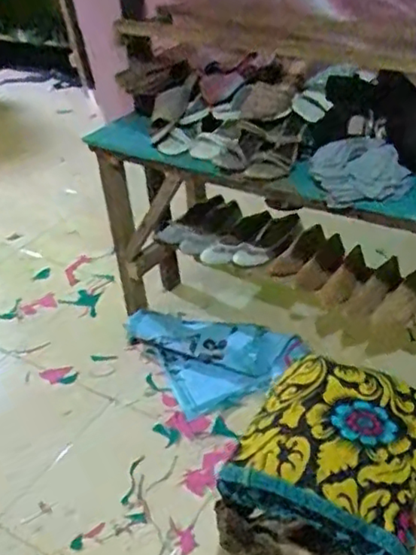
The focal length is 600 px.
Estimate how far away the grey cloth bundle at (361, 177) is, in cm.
122.7
